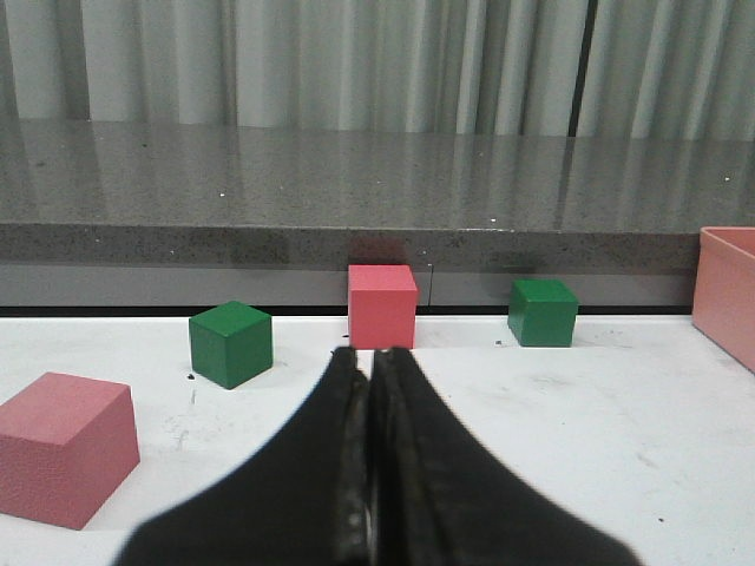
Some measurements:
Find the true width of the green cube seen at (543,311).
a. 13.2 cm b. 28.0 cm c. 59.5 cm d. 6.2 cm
d
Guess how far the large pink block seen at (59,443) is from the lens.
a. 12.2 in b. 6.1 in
a
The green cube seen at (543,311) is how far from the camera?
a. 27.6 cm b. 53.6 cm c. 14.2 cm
b
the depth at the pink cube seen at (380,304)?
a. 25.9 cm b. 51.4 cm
b
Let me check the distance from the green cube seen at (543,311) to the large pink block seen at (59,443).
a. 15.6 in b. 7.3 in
a
